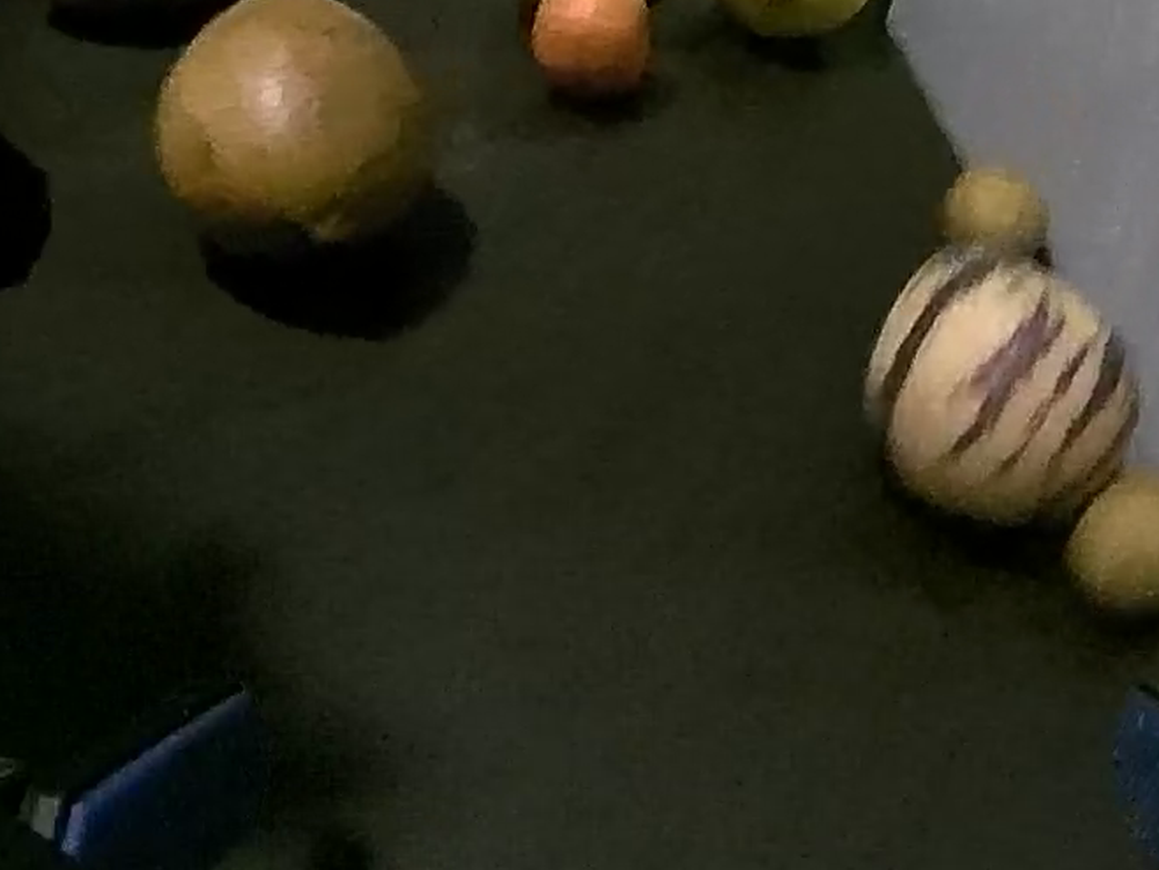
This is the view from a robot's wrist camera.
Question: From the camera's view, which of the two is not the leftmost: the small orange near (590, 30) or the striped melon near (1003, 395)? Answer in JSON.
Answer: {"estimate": "the striped melon"}

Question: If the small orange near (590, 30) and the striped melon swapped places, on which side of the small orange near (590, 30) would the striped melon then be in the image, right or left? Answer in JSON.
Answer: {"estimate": "left"}

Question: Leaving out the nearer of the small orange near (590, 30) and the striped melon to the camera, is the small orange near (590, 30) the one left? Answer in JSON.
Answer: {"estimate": "yes"}

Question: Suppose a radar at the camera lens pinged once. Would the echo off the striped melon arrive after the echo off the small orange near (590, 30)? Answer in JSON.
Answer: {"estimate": "no"}

